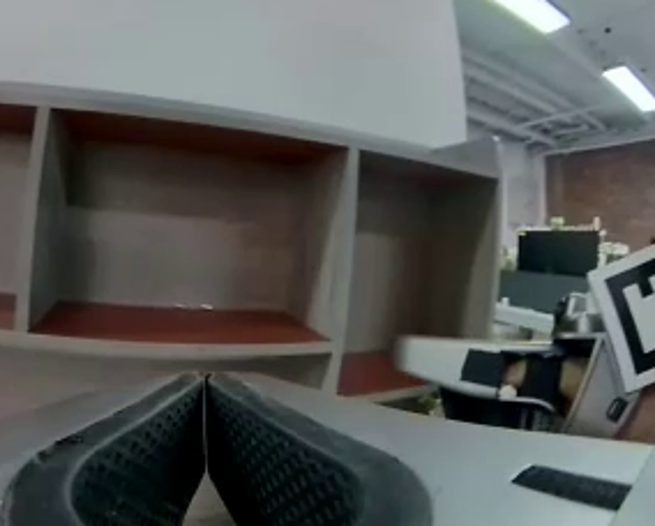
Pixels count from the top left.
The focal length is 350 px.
**Question:** How far off is pixel (480, 72) from whoever took this picture?
(A) 1.815 metres (B) 3.174 metres
**Answer:** (B) 3.174 metres

**Question:** which of pixel (254, 160) and pixel (146, 324) does the camera see from farther away
(A) pixel (146, 324) (B) pixel (254, 160)
**Answer:** (B) pixel (254, 160)

**Question:** distance from camera to pixel (257, 178)?
(A) 0.969 metres (B) 0.450 metres
**Answer:** (B) 0.450 metres

**Question:** Which is further into the scene, pixel (81, 444) or pixel (400, 104)?
(A) pixel (400, 104) (B) pixel (81, 444)
**Answer:** (A) pixel (400, 104)

**Question:** How far does pixel (423, 280) lie from the point of view of this shot?
(A) 1.141 metres (B) 0.617 metres (C) 2.109 metres
**Answer:** (B) 0.617 metres

**Question:** How far is pixel (257, 178) away from pixel (254, 160)?
(A) 0.044 metres (B) 0.026 metres
**Answer:** (B) 0.026 metres

